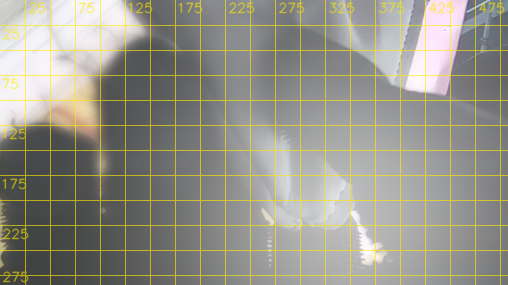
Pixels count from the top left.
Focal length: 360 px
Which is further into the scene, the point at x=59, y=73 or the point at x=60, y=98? point at x=60, y=98
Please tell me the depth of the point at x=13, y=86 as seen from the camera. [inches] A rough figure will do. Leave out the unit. 14
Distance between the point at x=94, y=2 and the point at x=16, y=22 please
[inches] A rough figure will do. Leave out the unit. 4
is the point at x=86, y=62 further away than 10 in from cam yes
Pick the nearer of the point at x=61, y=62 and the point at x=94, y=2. point at x=94, y=2
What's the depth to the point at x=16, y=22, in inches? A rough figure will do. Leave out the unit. 10
